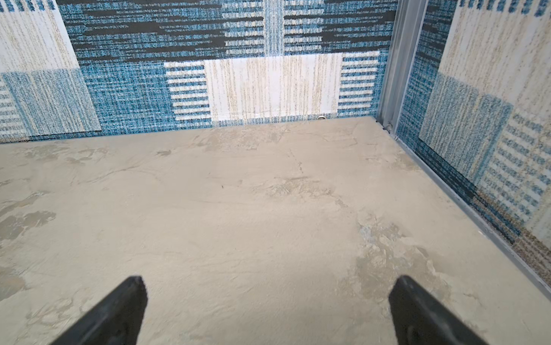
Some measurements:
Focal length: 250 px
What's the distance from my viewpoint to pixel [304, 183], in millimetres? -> Maybe 340 mm.
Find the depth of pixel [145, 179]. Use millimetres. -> Depth: 350 mm.
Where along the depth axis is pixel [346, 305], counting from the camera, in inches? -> The camera is 8.8 in from pixel [346, 305].
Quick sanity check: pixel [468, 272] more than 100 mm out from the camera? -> Yes
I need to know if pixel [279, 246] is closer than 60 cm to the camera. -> Yes
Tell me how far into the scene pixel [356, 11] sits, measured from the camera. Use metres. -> Somewhere near 0.423 m.
